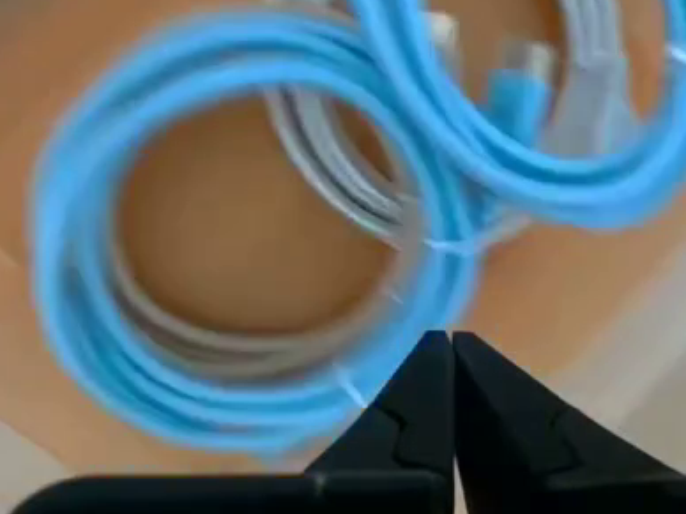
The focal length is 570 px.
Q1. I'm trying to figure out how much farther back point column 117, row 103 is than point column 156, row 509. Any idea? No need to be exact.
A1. Looks like 0.13 m.

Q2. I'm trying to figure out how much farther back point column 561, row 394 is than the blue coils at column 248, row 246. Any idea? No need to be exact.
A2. Looks like 0.04 m.

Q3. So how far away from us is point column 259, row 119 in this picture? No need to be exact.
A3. 0.21 m from the camera.

